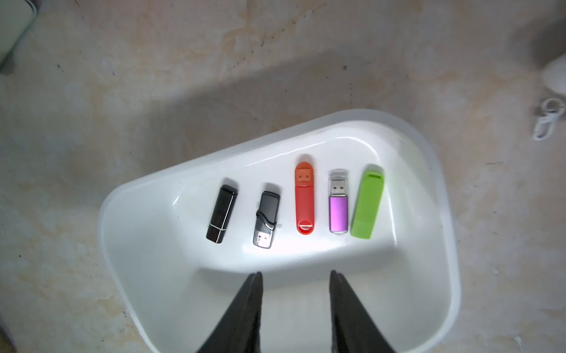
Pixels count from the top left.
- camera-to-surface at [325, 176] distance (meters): 0.18
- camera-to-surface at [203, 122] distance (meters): 0.19
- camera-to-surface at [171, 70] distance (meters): 0.18
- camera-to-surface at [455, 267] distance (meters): 0.12
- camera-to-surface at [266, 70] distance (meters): 0.17
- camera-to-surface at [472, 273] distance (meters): 0.18
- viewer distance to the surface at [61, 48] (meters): 0.19
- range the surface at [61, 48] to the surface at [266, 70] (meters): 0.20
